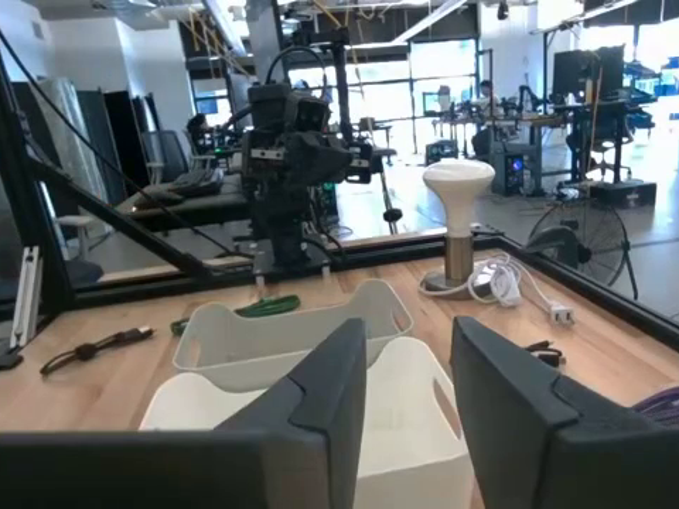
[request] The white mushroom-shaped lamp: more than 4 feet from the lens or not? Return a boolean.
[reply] false
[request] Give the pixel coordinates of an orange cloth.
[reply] I'd need a view that shows the orange cloth, and this one doesn't.
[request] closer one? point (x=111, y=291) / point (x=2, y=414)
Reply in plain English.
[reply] Comparing point (x=111, y=291) and point (x=2, y=414), the smaller distance from the camera belongs to point (x=2, y=414).
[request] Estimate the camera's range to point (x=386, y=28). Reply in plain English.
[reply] The depth of point (x=386, y=28) is 15.4 feet.
